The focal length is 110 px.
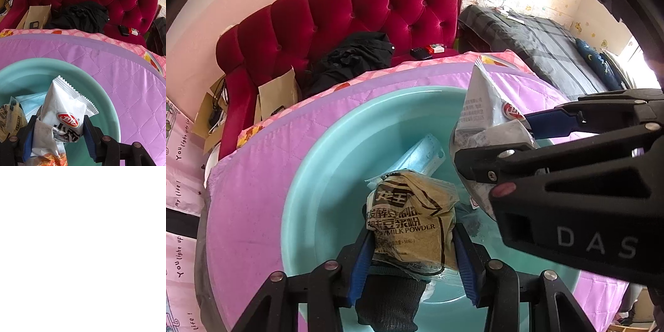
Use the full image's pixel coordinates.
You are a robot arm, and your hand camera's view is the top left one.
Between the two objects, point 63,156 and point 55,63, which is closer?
point 63,156

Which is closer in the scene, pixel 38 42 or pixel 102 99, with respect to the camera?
pixel 102 99

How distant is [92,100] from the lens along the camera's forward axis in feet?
0.54

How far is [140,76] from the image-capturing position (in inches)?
10.42

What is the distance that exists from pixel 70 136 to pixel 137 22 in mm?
1004

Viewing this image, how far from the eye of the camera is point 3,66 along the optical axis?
9.81 inches

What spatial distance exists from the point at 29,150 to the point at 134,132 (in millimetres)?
233

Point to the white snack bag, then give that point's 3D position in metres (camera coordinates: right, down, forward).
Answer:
(63, 107), at (-0.016, 0.020, 0.086)

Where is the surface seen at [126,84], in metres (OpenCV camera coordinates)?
(0.110, 0.003, 0.255)

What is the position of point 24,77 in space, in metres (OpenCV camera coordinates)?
(-0.107, -0.012, 0.178)

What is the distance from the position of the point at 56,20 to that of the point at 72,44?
0.50m

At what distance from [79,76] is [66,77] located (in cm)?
2.2

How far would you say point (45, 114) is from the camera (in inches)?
3.40

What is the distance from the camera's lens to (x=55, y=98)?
0.08 m

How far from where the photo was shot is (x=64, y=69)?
16.6cm

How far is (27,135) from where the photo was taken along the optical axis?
0.235 feet

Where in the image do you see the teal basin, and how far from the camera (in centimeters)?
(108, 109), 14.7 centimeters

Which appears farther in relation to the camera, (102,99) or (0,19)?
(0,19)

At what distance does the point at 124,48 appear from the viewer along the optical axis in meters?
0.31
